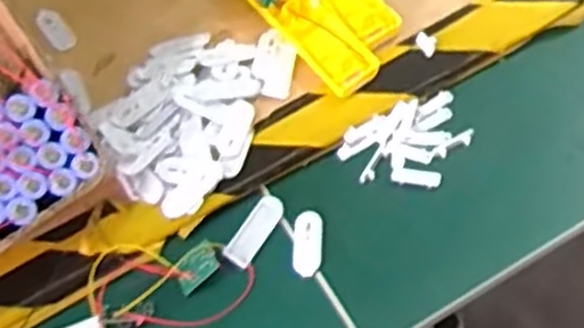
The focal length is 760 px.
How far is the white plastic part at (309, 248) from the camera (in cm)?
57.1
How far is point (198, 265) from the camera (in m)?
0.547
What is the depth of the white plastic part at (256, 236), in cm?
57.4
